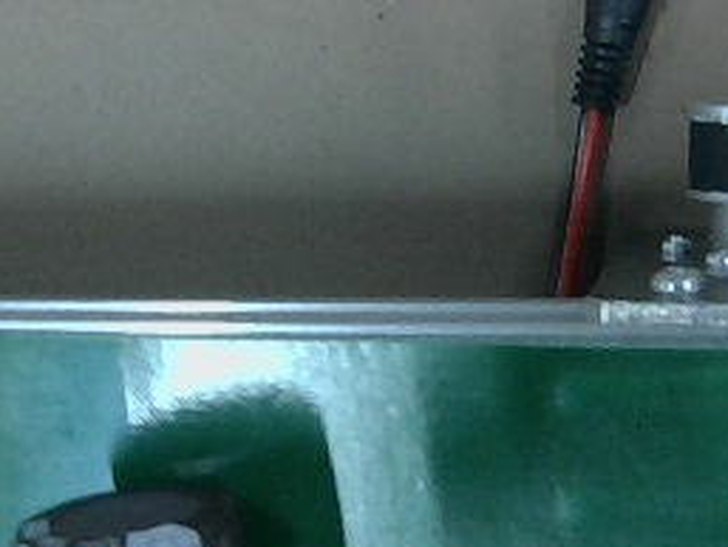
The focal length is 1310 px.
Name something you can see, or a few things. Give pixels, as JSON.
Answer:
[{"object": "red wire", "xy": [635, 18]}]

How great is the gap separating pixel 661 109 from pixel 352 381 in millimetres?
86

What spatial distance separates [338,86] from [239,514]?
0.09 m

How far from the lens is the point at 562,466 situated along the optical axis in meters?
0.17

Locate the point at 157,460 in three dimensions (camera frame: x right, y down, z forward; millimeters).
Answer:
(-30, 27, 192)

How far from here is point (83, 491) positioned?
0.646 feet

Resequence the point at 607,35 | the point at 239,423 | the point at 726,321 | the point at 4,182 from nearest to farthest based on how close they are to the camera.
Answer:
1. the point at 726,321
2. the point at 239,423
3. the point at 607,35
4. the point at 4,182

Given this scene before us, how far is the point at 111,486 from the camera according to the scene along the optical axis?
19.6 cm

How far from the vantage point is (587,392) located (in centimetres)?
17.1

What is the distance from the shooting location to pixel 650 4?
0.23 metres

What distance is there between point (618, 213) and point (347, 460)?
81 millimetres

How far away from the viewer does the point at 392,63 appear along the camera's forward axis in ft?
0.80

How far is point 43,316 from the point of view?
19.8cm

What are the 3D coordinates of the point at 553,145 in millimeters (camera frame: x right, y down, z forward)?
(35, -23, 238)

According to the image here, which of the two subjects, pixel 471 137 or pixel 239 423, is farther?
pixel 471 137

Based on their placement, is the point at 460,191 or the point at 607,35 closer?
the point at 607,35

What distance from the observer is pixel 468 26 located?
0.782 feet

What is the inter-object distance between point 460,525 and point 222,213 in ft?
0.33
